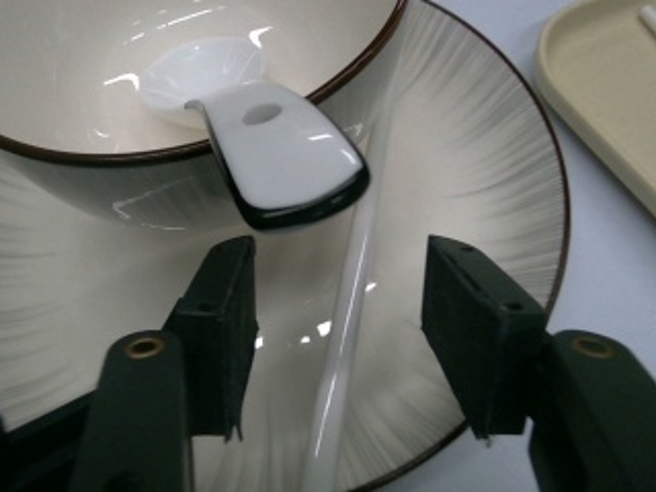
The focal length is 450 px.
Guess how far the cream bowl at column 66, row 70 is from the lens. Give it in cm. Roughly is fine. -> 12 centimeters
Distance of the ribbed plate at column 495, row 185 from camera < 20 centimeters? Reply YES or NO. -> YES
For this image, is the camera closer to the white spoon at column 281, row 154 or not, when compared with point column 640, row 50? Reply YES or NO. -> YES
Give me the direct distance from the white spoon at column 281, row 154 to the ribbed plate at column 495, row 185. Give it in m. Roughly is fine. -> 0.10 meters
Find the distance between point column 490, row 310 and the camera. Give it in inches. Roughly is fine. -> 3 inches
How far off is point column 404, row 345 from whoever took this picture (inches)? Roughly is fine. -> 5 inches
